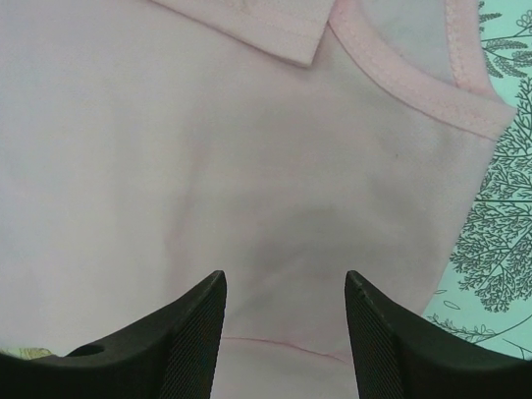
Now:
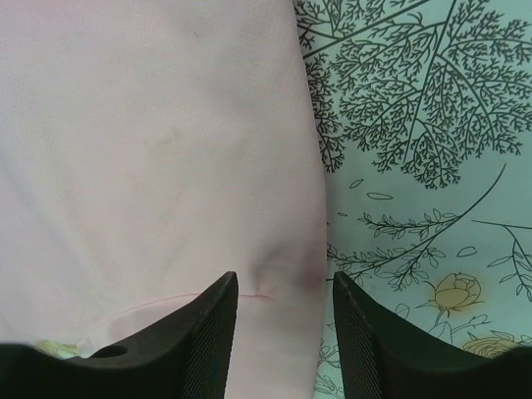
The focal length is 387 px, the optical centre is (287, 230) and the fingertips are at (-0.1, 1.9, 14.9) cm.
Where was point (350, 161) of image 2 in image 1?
[444, 276]
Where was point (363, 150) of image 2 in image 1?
[456, 272]
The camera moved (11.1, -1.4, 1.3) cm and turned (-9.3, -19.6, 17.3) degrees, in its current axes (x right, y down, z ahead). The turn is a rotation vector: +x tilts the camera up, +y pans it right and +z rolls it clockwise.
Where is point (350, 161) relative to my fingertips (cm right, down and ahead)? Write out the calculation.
Same point in image 1: (444, 276)
Lens distortion: small
With the camera's turn undone = (444, 276) rotated by (9.3, 19.6, -17.3) degrees = (629, 132)
Disparity in x = 629 - 350 = 279 px
Pixels from centre = 629 - 287 = 342 px
Depth = (focal length * move right - pixels from centre * move ahead) / disparity = (387 * 11.1 - 342 * 1.3) / 279 = (4295.7 - 444.6) / 279 = 3851.1 / 279 = 13.8 cm
Right of the camera = (x - centre x) * depth / focal length = (350 - 287) * 13.8 / 387 = 2.2 cm
Down from the camera = (y - centre y) * depth / focal length = (161 - 230) * 13.8 / 387 = -2.5 cm
Offset = (right, down, depth) - fingertips = (2.2, -2.5, 13.8) - (-0.1, 1.9, 14.9) = (2.3, -4.4, -1.1) cm
Between the fingers? no
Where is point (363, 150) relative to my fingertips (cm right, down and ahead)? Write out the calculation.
Same point in image 1: (456, 272)
Lens distortion: small
With the camera's turn undone = (456, 272) rotated by (9.3, 19.6, -17.3) degrees = (647, 122)
Disparity in x = 647 - 363 = 284 px
Pixels from centre = 647 - 287 = 360 px
Depth = (focal length * move right - pixels from centre * move ahead) / disparity = (387 * 11.1 - 360 * 1.3) / 284 = (4295.7 - 468) / 284 = 3827.7 / 284 = 13.5 cm
Right of the camera = (x - centre x) * depth / focal length = (363 - 287) * 13.5 / 387 = 2.7 cm
Down from the camera = (y - centre y) * depth / focal length = (150 - 230) * 13.5 / 387 = -2.8 cm
Offset = (right, down, depth) - fingertips = (2.7, -2.8, 13.5) - (-0.1, 1.9, 14.9) = (2.8, -4.7, -1.4) cm
Between the fingers? no
